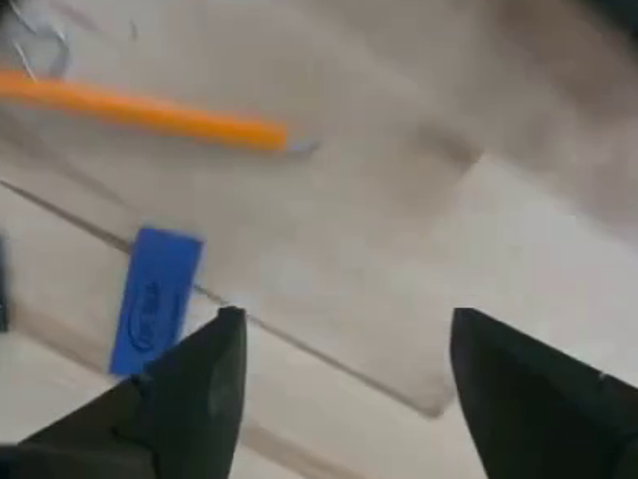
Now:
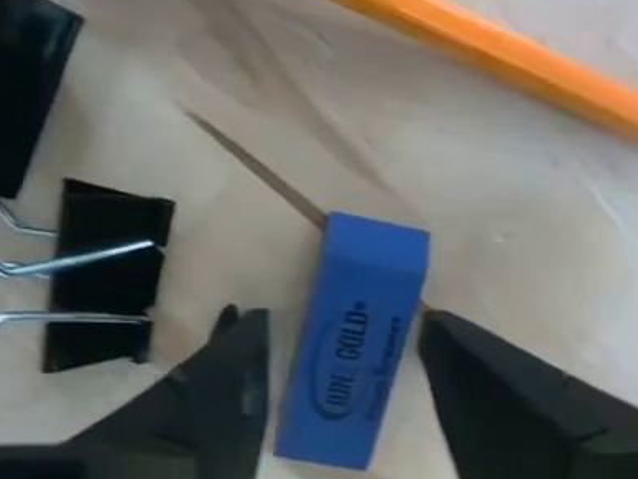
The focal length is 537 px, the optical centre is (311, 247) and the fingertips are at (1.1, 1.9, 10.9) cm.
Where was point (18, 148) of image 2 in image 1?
out of view
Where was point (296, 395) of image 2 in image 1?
[122, 341]
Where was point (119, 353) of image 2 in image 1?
out of view
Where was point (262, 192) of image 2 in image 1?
[52, 219]
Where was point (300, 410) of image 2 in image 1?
[124, 348]
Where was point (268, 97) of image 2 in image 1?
[42, 164]
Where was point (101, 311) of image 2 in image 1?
out of view
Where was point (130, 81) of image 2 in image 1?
out of view
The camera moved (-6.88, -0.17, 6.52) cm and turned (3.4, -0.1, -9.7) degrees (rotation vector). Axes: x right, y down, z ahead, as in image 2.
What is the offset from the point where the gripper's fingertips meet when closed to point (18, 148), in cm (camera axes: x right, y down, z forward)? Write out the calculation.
Same point in image 1: out of view, so can't triangulate
Estimated depth ≈ 9.1 cm
Right of the camera = (x - centre x) · depth / focal length = (18 - 311) · 9.1 / 537 = -5.0 cm
Down from the camera = (y - centre y) · depth / focal length = (148 - 247) · 9.1 / 537 = -1.7 cm
From the fingertips = (right, down, depth) - fingertips = (-5.0, -1.7, 9.1) - (1.1, 1.9, 10.9) = (-6.1, -3.6, -1.8) cm
Between the fingers? no
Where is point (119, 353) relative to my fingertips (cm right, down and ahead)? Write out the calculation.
Same point in image 1: out of view, so can't triangulate
Estimated depth ≈ 10.3 cm
Right of the camera = (x - centre x) · depth / focal length = (119 - 311) · 10.3 / 537 = -3.7 cm
Down from the camera = (y - centre y) · depth / focal length = (353 - 247) · 10.3 / 537 = 2.0 cm
From the fingertips = (right, down, depth) - fingertips = (-3.7, 2.0, 10.3) - (1.1, 1.9, 10.9) = (-4.8, 0.1, -0.6) cm
Between the fingers? maybe
